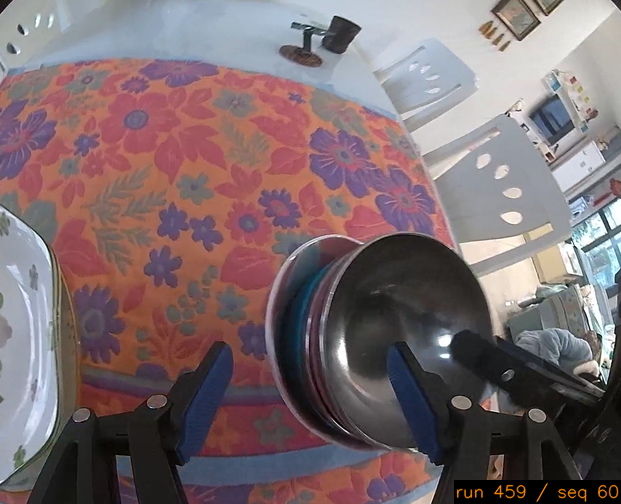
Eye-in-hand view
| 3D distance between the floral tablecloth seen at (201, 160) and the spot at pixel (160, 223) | 79 mm |
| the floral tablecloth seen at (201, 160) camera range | 244 mm |
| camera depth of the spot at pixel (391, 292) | 169 mm |
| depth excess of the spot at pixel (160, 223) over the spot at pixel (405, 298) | 31 mm |
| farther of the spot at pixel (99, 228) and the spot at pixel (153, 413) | the spot at pixel (99, 228) |
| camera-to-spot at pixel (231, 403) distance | 164 mm |
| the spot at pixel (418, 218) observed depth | 339 mm |
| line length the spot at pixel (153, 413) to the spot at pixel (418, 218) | 344 mm |
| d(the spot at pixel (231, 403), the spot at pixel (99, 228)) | 167 mm |
